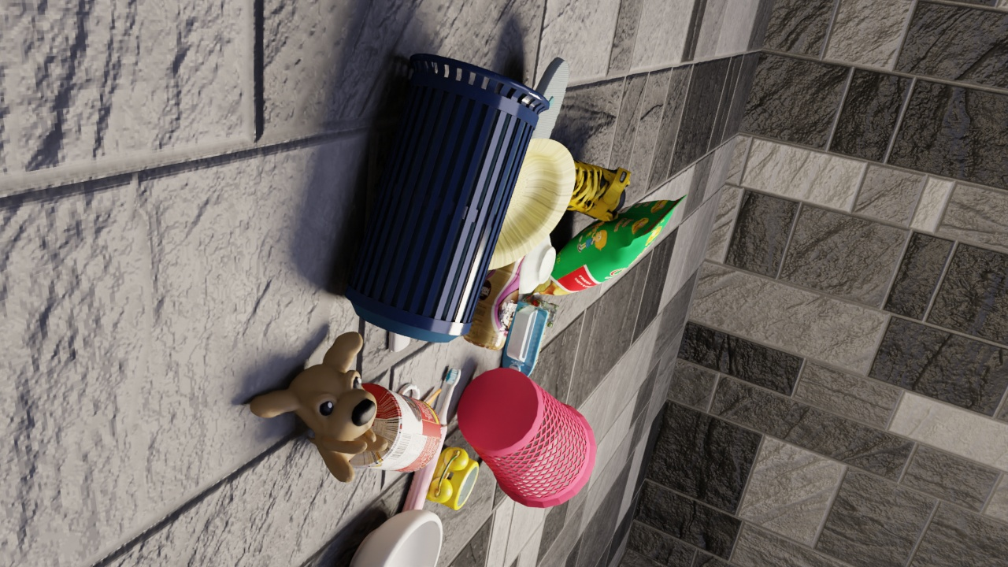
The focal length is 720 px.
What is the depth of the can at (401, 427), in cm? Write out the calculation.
Edge pixels: (382, 386), (369, 468)
Real size ≈ 9.2 cm
Size in pixels = √((382 - 369)² + (468 - 386)²) = 83 px
Depth = focal length · real size / size in pixels = 720 · 9.2 / 83 = 79.8 cm
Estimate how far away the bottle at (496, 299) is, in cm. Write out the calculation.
Edge pixels: (521, 258), (489, 349)
Real size ≈ 13.3 cm
Size in pixels = √((521 - 489)² + (349 - 258)²) = 96 px
Depth = focal length · real size / size in pixels = 720 · 13.3 / 96 = 99.8 cm
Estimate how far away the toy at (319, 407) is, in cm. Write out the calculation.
Edge pixels: (252, 413), (360, 335)
Real size ≈ 12.8 cm
Size in pixels = √((360 - 252)² + (413 - 335)²) = 133 px
Depth = focal length · real size / size in pixels = 720 · 12.8 / 133 = 69.3 cm
